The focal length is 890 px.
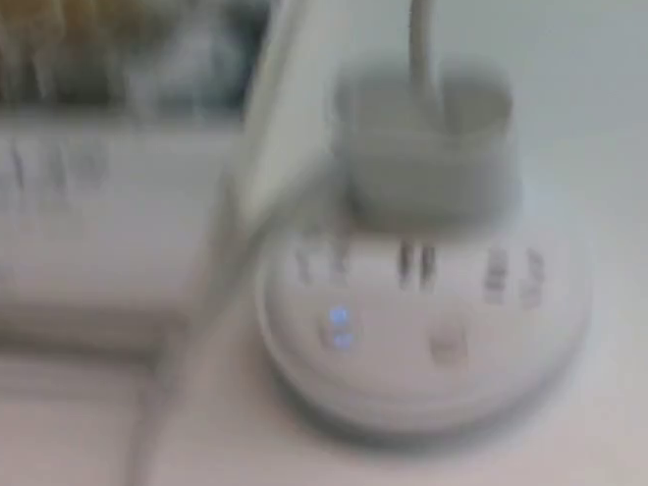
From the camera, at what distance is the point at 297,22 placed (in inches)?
17.81

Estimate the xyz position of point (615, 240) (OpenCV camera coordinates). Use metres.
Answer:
(0.119, -0.001, 0.355)

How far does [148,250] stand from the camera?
1.217ft

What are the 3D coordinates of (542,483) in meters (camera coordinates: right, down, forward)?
(0.078, 0.086, 0.311)

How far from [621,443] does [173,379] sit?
180mm

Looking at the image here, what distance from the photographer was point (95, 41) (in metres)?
0.454

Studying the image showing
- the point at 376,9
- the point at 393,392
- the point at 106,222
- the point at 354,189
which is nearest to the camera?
the point at 393,392

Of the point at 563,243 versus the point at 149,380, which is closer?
the point at 563,243

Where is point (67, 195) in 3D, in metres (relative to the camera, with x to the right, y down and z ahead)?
(-0.110, -0.020, 0.399)

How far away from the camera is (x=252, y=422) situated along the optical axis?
35.4 centimetres

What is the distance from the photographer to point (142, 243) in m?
0.374

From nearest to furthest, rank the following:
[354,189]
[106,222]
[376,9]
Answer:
[354,189] < [106,222] < [376,9]

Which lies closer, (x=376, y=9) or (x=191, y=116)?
(x=191, y=116)

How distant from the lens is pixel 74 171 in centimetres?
40.6

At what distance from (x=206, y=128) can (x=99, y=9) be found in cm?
11.2

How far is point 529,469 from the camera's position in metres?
0.315

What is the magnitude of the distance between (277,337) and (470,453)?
85 mm

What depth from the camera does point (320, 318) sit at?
341 millimetres

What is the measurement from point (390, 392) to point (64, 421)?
14.3cm

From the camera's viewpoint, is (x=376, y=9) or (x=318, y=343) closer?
(x=318, y=343)

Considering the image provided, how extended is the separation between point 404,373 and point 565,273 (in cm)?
7.1

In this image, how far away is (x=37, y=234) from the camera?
0.391 metres

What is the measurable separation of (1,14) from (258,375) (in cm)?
25.5
